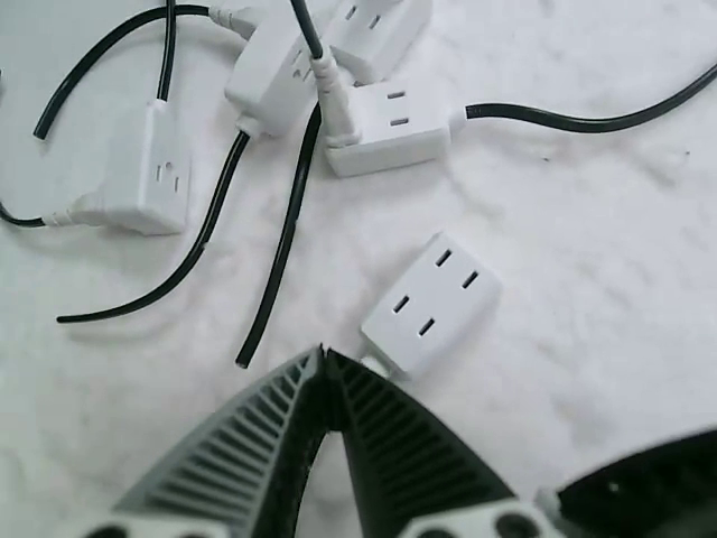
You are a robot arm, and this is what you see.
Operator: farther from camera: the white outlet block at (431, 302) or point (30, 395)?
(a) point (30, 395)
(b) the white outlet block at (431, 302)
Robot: (a) point (30, 395)
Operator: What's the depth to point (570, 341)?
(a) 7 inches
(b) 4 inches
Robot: (a) 7 inches
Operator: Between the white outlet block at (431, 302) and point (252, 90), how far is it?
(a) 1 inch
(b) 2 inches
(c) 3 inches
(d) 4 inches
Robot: (d) 4 inches
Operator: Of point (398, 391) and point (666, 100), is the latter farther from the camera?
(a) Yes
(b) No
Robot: (a) Yes
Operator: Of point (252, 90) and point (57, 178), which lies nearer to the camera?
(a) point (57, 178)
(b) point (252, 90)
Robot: (b) point (252, 90)
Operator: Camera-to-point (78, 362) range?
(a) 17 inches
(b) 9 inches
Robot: (b) 9 inches
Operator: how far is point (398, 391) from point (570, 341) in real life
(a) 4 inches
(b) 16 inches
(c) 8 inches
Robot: (a) 4 inches
